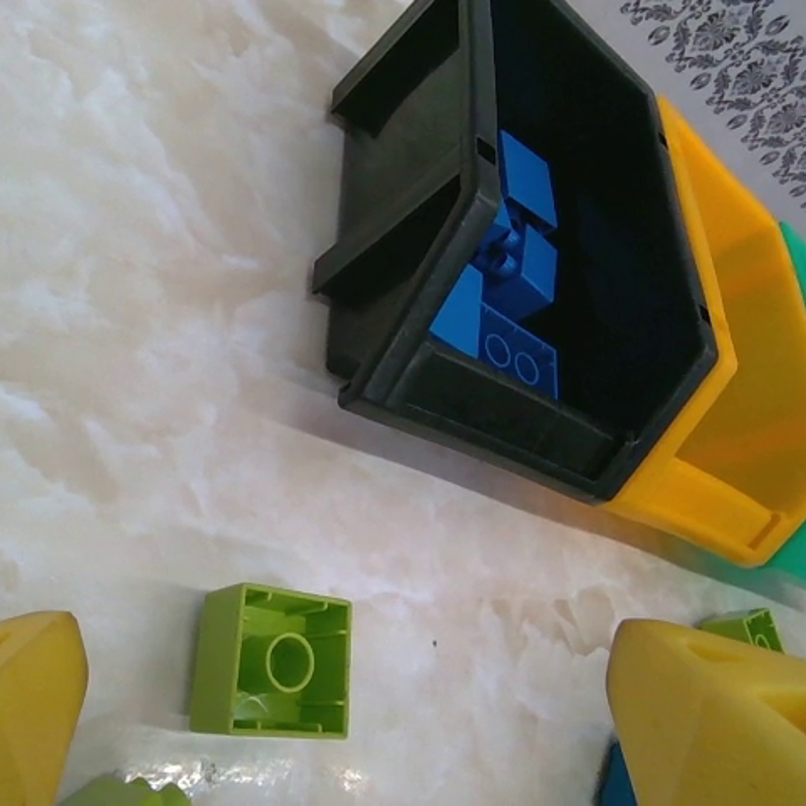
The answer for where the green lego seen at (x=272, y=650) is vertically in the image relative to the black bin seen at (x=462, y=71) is down.
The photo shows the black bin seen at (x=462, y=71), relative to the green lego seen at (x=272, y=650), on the right.
